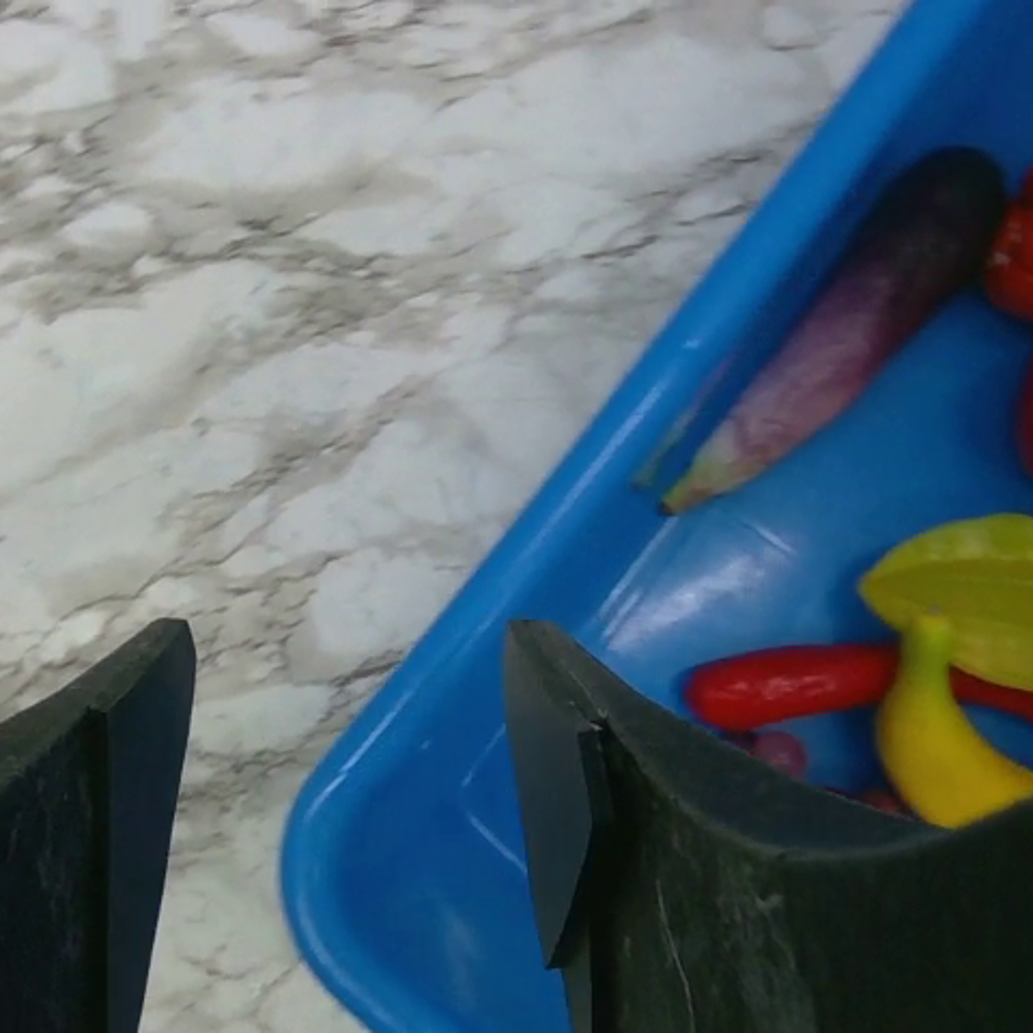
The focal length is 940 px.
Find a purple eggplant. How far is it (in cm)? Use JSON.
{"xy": [920, 246], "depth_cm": 32.6}
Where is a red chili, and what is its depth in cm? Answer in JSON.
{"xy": [750, 689], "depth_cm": 33.0}
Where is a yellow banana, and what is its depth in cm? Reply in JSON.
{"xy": [958, 780], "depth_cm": 30.4}
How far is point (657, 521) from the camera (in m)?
0.366
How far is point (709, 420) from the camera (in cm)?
34.1
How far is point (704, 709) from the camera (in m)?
0.336
